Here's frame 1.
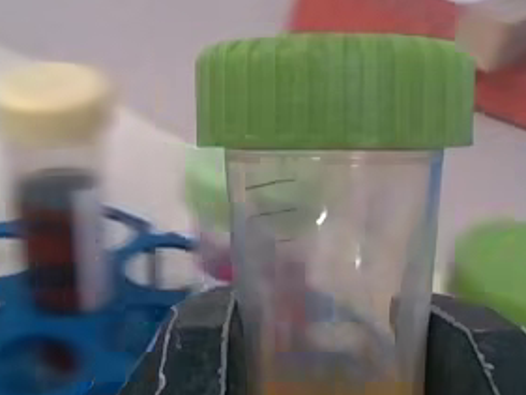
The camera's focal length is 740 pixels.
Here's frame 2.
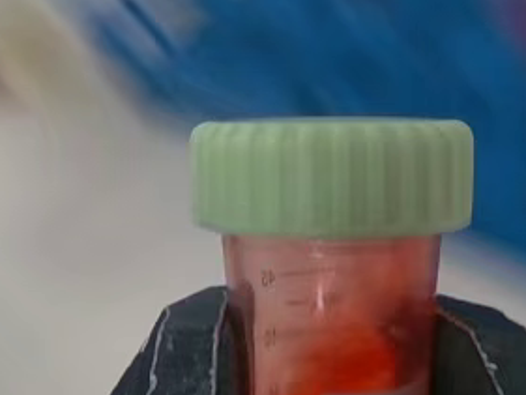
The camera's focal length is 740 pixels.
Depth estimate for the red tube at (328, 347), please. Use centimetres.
7.9 cm
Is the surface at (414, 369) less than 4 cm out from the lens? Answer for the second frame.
No
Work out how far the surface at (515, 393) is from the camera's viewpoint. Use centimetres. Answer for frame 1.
7.0 cm
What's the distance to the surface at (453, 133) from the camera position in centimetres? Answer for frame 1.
8.1 cm
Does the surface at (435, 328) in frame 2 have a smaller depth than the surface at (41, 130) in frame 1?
Yes
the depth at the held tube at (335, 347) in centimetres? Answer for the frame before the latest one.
8.2 cm
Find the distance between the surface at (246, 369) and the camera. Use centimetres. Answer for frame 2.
8.4 cm
